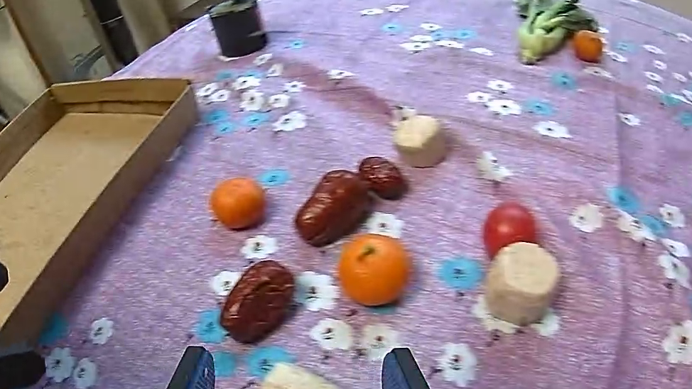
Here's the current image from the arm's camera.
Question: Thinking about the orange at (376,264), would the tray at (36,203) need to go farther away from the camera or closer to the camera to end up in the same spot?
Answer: closer

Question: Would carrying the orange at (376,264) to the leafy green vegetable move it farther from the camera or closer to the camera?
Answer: farther

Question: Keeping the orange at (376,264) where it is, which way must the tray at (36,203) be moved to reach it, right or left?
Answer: right

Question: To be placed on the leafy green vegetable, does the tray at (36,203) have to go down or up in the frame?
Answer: up

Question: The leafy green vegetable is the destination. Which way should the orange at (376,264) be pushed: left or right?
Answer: right

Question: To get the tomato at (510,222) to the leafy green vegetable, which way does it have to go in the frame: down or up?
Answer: up

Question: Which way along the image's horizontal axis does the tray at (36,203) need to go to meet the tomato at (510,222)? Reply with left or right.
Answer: right

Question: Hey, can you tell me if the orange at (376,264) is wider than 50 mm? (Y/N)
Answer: N

